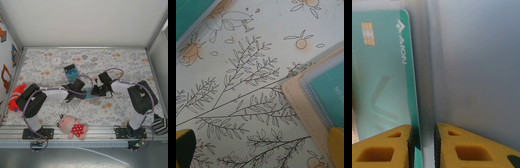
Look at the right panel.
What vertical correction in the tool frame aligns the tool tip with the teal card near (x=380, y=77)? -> Up: 1.9 cm
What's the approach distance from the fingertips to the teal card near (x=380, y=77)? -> Around 1.9 cm
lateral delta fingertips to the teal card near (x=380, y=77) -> Left: 2.3 cm
